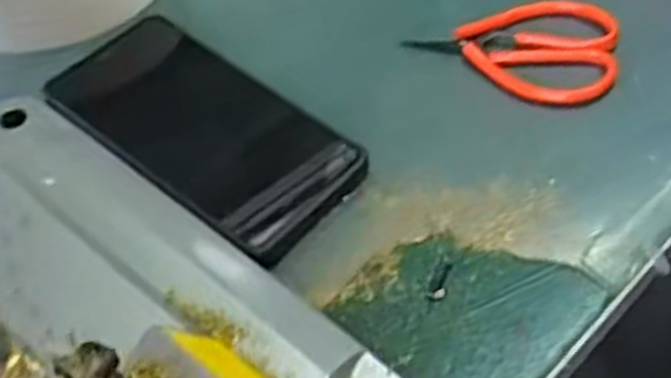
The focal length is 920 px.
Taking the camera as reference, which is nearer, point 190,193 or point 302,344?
point 302,344

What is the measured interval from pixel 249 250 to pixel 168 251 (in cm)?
3.4

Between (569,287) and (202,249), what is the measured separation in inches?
6.39

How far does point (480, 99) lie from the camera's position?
1.548 ft

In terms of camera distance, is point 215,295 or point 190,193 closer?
point 215,295

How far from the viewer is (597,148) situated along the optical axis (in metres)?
0.45

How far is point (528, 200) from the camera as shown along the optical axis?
0.43 metres

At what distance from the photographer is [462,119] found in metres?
0.47

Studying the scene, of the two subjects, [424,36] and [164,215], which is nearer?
[164,215]

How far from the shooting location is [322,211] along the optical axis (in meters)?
0.44

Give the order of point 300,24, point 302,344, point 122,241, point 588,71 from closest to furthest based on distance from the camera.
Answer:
1. point 302,344
2. point 122,241
3. point 588,71
4. point 300,24

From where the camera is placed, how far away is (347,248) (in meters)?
0.43

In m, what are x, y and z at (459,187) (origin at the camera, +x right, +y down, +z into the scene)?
(0.060, -0.001, 0.440)

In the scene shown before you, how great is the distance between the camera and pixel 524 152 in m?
0.45

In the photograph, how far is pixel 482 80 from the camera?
0.48m

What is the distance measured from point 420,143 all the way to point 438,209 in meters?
0.04

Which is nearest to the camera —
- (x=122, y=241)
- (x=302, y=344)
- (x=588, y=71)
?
(x=302, y=344)

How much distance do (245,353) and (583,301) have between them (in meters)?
0.15

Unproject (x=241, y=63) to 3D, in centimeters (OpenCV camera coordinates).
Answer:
(-5.0, -6.8, 50.4)

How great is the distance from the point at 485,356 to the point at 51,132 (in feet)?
0.80

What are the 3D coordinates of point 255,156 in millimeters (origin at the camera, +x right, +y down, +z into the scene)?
(-38, -16, 456)

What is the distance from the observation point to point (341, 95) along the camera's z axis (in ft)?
1.58

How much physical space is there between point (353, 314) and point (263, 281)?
0.04 m
